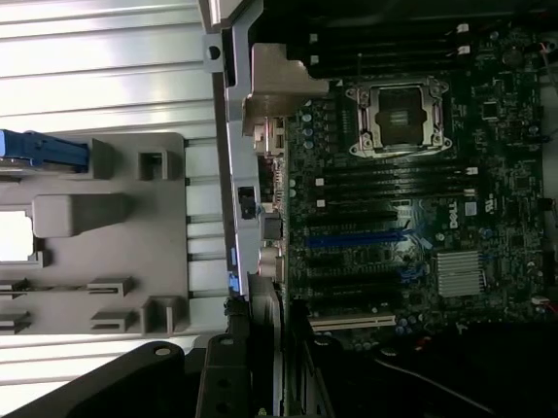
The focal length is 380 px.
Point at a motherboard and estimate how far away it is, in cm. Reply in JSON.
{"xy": [412, 173], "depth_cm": 37.8}
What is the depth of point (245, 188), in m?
0.231
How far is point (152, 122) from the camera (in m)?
0.397
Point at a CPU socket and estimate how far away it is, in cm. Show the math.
Position in the image: (399, 111)
Endpoints: (358, 120), (443, 115)
Size in the image = sqrt((443 - 358)**2 + (120 - 115)**2) = 85 px
Real size ~ 8.4 cm
Distance = focal length * real size / size in the image = 380 * 8.4 / 85 = 37.6 cm
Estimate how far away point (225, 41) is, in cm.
24.3
